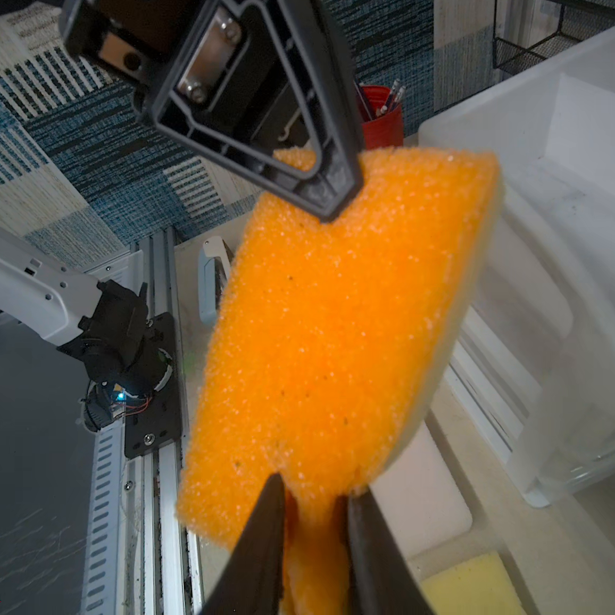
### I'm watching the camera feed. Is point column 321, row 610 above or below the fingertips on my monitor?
Point column 321, row 610 appears below the fingertips in the 2D image.

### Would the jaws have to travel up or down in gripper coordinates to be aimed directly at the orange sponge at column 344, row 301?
The gripper should go up.

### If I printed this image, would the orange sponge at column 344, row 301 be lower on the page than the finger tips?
No.

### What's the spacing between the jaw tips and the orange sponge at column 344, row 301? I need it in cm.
It measures 4.9 centimetres.

